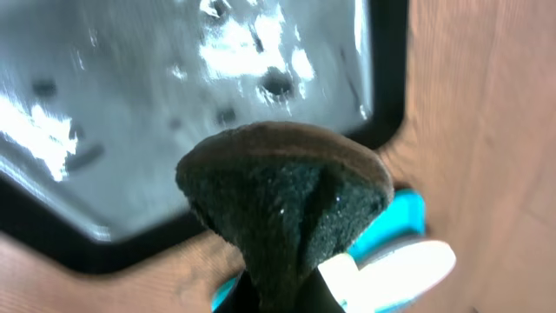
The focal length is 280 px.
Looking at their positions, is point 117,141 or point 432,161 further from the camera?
point 432,161

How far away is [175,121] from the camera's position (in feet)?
0.631

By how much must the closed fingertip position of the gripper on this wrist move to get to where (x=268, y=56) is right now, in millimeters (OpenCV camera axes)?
(-6, -101, 92)

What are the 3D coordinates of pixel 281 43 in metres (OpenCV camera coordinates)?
(0.002, -0.075, 0.185)

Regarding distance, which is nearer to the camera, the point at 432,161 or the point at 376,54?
the point at 376,54

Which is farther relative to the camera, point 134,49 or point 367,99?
point 367,99

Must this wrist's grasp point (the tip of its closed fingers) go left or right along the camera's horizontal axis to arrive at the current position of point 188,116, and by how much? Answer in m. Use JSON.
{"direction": "left", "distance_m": 0.061}

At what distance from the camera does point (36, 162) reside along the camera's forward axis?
17.6 cm

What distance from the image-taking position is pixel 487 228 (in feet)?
1.826

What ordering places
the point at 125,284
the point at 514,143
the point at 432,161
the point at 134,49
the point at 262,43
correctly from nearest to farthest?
the point at 134,49 < the point at 262,43 < the point at 125,284 < the point at 432,161 < the point at 514,143

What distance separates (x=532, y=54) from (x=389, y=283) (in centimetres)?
39.2

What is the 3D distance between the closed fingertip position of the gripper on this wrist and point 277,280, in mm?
29

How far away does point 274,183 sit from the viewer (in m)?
0.071

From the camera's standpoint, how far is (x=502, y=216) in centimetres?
54.5

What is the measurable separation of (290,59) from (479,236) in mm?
590

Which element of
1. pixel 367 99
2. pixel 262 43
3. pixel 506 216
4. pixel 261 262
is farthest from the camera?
pixel 506 216

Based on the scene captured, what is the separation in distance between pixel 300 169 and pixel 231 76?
0.437 ft

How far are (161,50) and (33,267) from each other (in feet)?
0.708

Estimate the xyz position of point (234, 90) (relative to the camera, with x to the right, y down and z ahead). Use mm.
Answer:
(-31, -46, 194)

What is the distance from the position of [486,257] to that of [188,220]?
75.5 cm

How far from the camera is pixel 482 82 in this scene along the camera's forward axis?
0.947 feet

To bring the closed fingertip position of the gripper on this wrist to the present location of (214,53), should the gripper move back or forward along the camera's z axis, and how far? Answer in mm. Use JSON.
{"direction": "forward", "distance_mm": 79}

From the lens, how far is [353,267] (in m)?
0.420

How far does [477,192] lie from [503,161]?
0.061 metres

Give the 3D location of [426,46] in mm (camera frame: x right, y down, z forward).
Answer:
(124, -93, 235)

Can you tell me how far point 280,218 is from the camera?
0.230 ft

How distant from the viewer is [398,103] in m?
0.216
